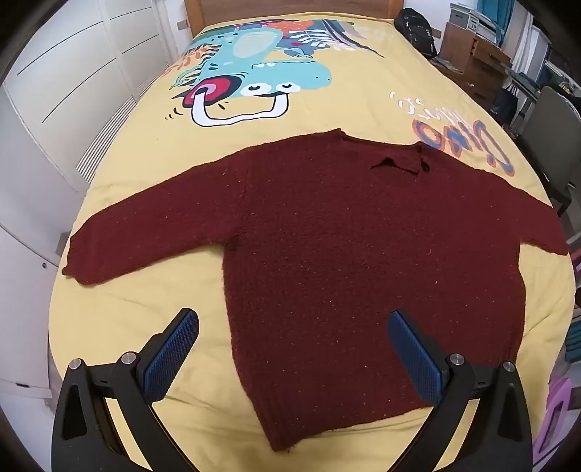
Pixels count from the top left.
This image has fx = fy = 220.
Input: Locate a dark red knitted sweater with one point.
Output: (x=345, y=255)
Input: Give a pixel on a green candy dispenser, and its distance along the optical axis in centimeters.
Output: I don't see a green candy dispenser.
